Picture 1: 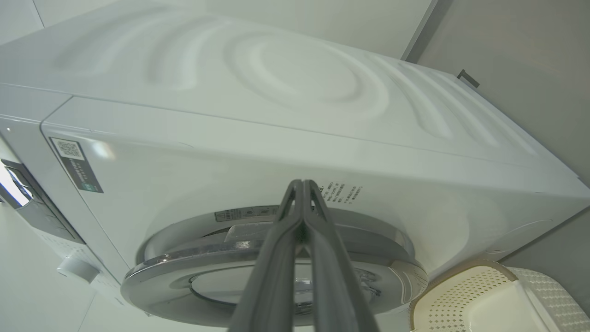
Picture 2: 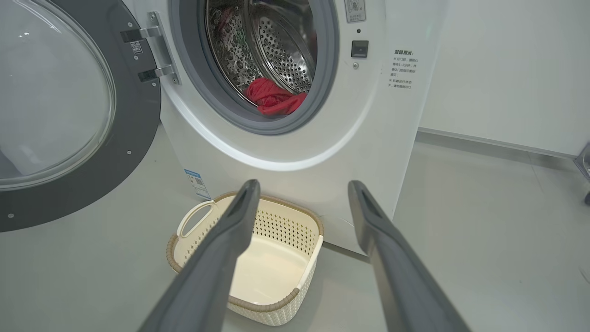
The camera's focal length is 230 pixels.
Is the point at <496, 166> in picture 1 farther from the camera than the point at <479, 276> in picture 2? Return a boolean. False
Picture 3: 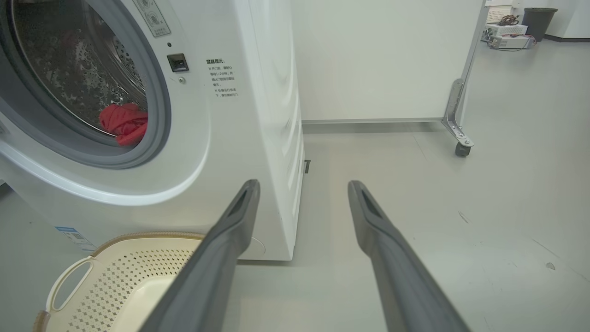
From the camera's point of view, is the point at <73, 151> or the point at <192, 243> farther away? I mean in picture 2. The point at <192, 243>
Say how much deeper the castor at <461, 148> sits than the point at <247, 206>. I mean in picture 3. 695 mm
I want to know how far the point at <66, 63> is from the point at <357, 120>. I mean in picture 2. 465 mm
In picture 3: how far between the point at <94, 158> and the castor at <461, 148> 1037 mm
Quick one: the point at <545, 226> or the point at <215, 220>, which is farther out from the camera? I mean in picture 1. The point at <545, 226>
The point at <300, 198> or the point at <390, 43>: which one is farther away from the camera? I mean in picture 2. The point at <300, 198>
